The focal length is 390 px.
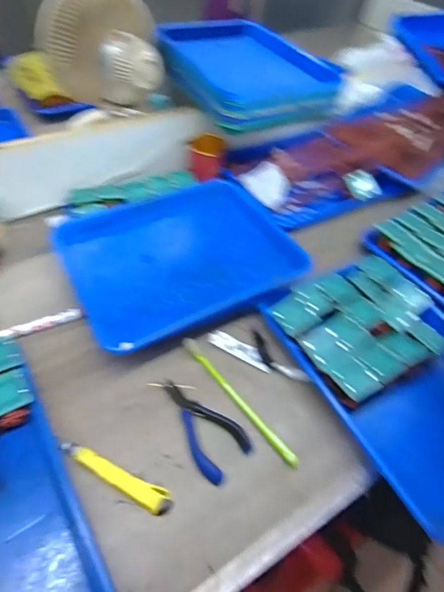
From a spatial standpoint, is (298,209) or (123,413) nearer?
(123,413)

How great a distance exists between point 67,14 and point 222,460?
0.744 meters

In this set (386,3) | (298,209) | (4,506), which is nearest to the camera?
(4,506)

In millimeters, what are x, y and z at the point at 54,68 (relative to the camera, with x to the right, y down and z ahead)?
(-311, -425, 659)

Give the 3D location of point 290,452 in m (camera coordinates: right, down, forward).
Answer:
(0.073, 0.173, 0.467)

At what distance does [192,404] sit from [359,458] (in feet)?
0.643

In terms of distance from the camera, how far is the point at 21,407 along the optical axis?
1.350 feet

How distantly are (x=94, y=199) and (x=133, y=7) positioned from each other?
14.84 inches

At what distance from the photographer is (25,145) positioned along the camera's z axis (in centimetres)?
59.1

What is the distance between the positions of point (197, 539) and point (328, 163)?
709mm

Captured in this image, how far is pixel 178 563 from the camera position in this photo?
0.394 m

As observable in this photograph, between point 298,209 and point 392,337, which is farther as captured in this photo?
point 298,209

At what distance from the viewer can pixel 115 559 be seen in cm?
38.2

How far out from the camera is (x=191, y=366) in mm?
515

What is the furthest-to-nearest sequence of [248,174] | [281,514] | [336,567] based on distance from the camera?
[248,174], [336,567], [281,514]

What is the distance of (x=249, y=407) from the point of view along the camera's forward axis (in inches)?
19.44

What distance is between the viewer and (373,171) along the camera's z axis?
0.816 meters

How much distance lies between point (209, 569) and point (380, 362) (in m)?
0.301

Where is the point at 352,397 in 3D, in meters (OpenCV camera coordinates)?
(0.147, 0.114, 0.484)

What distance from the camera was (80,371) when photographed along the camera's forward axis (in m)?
0.493

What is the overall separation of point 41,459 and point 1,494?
4.7cm

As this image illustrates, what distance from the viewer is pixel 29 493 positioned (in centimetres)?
39.8

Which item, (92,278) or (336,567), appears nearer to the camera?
(92,278)
